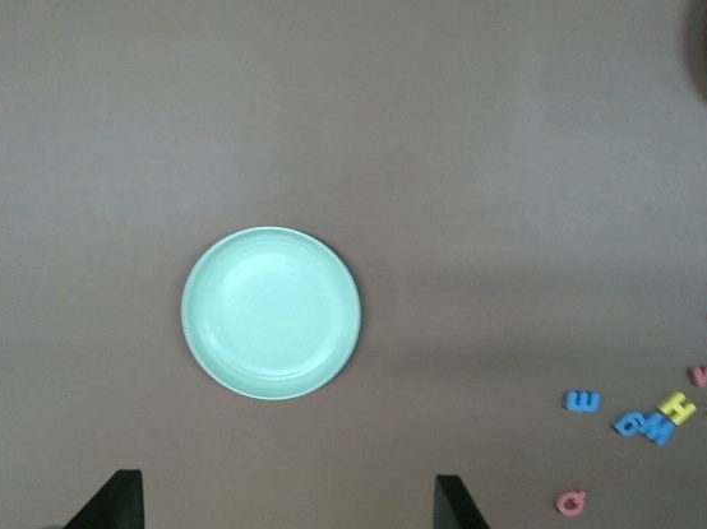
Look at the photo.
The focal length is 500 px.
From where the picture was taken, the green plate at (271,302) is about 57.9 cm away.
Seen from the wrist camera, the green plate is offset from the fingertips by 5.0 cm left.
